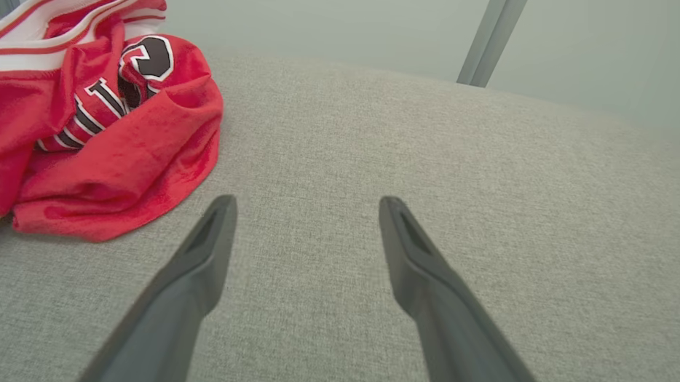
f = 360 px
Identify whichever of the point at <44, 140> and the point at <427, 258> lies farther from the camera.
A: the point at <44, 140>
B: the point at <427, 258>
A: the point at <44, 140>
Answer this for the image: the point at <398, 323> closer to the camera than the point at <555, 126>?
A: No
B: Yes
B: Yes
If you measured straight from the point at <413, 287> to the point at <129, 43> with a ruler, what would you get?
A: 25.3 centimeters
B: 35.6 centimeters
A: 25.3 centimeters
